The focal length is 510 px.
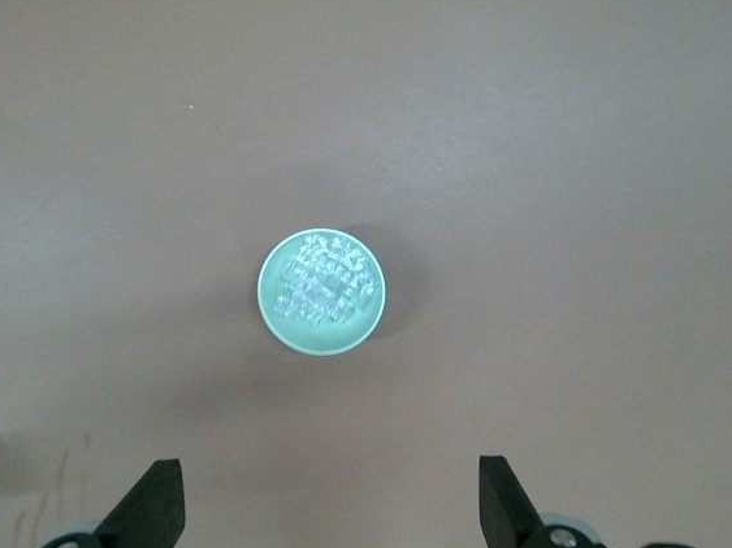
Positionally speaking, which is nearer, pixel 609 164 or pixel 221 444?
pixel 609 164

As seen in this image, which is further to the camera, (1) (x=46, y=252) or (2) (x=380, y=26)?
(1) (x=46, y=252)

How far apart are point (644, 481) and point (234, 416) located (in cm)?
50.3

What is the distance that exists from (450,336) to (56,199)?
47.8 centimetres

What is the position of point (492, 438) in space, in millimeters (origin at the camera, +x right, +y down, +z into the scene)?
(151, 197, 598)

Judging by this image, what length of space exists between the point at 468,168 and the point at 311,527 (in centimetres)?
47.5

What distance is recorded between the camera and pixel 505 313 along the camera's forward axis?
22.73 inches

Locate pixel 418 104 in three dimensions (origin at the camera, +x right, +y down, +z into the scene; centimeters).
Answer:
(5.6, -18.4, 54.8)

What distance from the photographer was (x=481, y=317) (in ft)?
1.898

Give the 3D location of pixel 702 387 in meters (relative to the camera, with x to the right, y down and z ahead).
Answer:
(0.396, 0.134, 0.585)

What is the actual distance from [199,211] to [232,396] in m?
0.221

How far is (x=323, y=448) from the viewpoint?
603 millimetres

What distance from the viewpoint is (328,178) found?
0.562 metres

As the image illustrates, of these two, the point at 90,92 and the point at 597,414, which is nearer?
the point at 90,92

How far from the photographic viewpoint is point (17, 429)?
1.999 feet

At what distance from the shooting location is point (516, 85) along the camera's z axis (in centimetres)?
54.3

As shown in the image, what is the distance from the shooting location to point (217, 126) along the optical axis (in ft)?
1.826

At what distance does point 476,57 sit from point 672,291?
1.126 feet

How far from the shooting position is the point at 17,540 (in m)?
0.629

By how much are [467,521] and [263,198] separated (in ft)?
1.519

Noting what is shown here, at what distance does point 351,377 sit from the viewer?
1.937 ft
